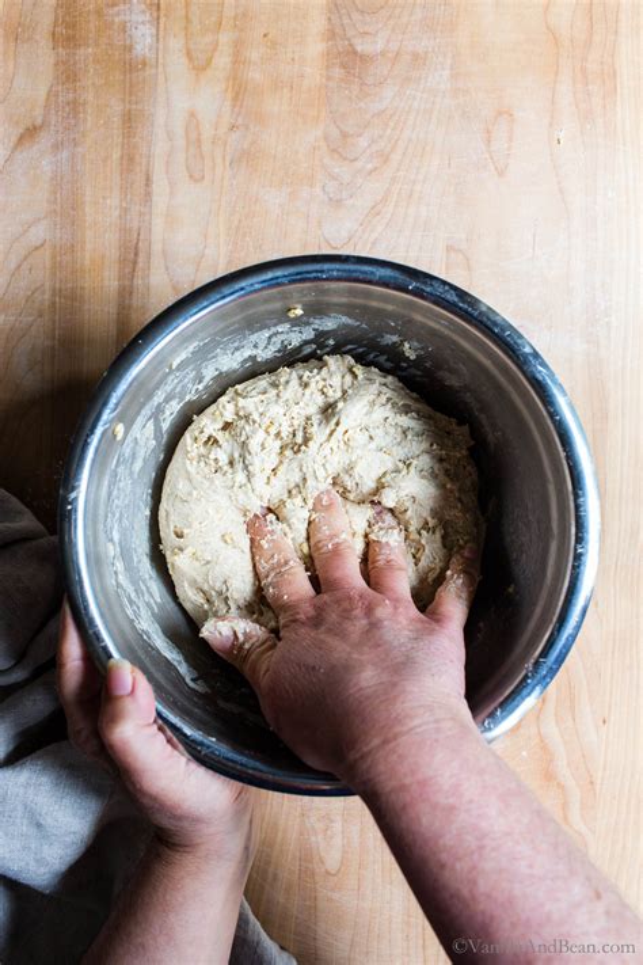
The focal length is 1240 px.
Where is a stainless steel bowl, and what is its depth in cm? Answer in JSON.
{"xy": [438, 373], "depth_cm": 71.5}
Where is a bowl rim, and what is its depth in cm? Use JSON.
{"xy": [417, 291], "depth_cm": 64.4}
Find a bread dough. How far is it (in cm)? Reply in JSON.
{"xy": [303, 462], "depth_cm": 71.5}
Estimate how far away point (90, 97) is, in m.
0.803
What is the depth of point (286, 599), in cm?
68.6
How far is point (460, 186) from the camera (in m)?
0.789
